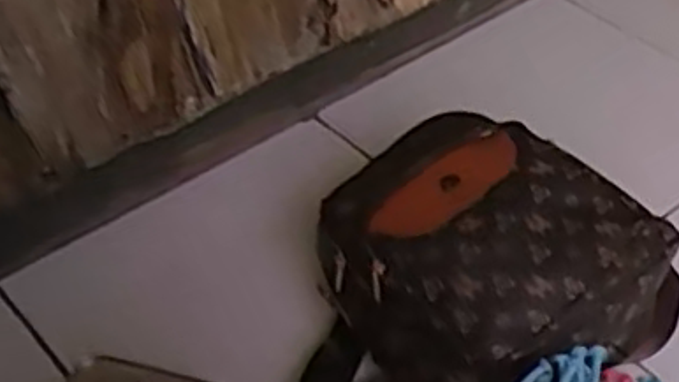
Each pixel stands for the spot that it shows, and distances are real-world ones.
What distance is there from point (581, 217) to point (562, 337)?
0.105 m

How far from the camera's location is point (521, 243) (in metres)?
0.798

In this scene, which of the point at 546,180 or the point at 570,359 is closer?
the point at 570,359

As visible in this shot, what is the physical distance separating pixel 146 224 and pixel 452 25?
44.1cm

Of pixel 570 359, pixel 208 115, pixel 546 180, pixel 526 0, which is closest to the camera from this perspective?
pixel 570 359

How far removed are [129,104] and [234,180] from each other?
139 mm

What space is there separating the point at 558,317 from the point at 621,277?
69 millimetres

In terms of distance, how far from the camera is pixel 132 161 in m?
1.069

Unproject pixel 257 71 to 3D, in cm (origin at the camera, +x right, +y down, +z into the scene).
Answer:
(-8.4, -12.6, 111.8)

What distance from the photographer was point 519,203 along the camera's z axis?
2.695 ft

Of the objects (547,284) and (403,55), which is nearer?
(547,284)

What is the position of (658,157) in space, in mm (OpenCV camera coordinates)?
(349, -38, 1074)

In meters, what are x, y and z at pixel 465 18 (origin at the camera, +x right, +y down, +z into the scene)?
(0.157, -0.211, 1.253)

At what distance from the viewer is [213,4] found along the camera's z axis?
1062 millimetres

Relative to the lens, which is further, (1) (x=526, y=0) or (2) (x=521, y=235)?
(1) (x=526, y=0)

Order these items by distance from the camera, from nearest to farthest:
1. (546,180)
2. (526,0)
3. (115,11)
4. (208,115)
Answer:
1. (546,180)
2. (115,11)
3. (208,115)
4. (526,0)

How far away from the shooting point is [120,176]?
106.6 cm

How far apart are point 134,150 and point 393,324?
36.9 cm

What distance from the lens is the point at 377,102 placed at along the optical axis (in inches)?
46.15

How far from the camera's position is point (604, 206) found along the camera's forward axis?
2.719 feet

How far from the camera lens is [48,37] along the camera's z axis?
0.955 meters

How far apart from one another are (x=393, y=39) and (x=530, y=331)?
0.496m

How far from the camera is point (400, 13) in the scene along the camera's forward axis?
1.192 meters
